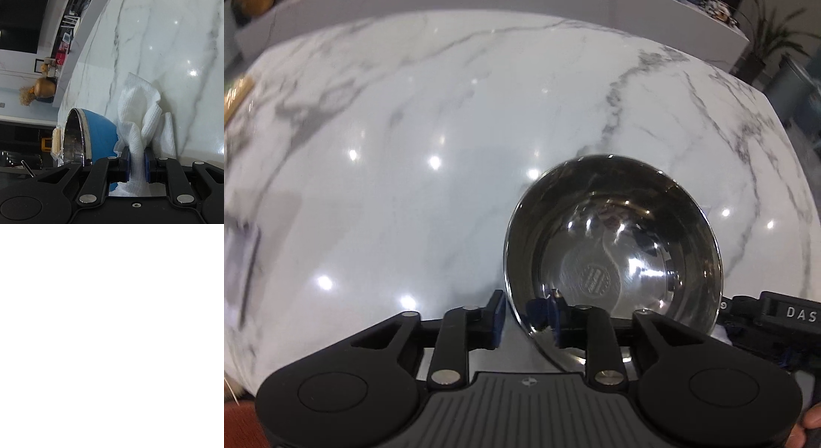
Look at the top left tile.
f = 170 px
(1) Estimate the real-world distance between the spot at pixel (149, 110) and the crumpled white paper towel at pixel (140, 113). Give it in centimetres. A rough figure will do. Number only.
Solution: 1
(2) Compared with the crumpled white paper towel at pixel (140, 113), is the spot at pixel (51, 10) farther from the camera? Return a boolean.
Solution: True
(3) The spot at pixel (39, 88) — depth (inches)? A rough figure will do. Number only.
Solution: 92
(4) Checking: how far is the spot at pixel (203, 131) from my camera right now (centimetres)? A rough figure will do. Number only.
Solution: 11
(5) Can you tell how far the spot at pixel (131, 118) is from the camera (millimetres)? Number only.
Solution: 140
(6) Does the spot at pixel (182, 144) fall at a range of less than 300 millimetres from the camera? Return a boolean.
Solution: True
